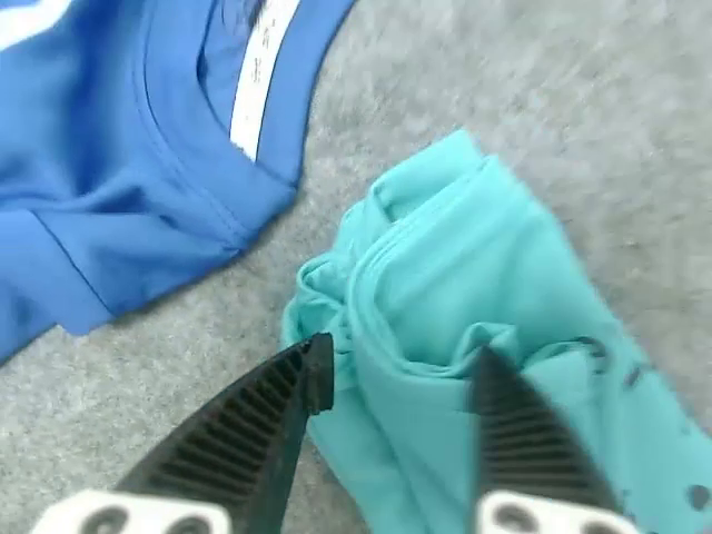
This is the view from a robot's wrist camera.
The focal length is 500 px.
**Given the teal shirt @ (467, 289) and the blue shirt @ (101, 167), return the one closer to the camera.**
the teal shirt

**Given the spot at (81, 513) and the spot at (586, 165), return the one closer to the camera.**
the spot at (81, 513)

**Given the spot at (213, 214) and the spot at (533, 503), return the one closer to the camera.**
the spot at (533, 503)

